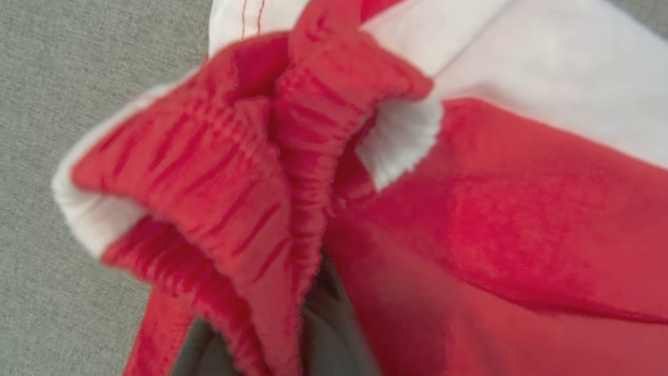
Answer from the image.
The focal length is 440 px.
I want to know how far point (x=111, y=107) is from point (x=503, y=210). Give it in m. 0.14
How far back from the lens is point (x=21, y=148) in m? 0.16
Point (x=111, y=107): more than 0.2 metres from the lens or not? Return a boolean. false
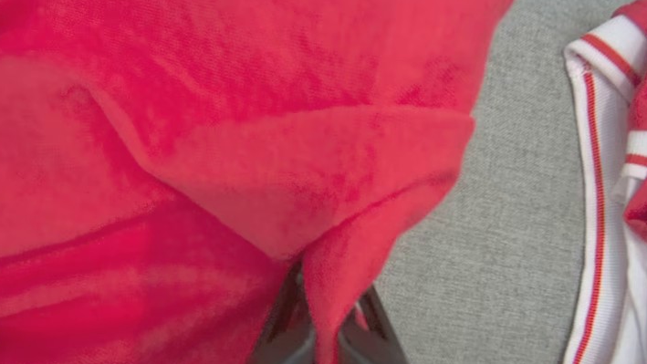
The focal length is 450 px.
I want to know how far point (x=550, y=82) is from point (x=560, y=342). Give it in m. 0.10
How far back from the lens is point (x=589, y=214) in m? 0.17
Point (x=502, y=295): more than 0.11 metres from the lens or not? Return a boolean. true
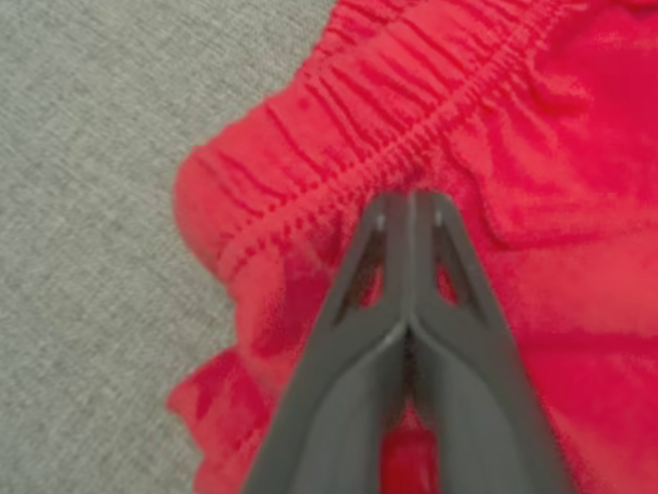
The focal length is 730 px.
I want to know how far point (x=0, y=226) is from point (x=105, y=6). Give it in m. 0.06
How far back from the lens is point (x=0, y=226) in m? 0.15
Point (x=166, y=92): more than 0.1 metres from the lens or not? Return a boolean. true
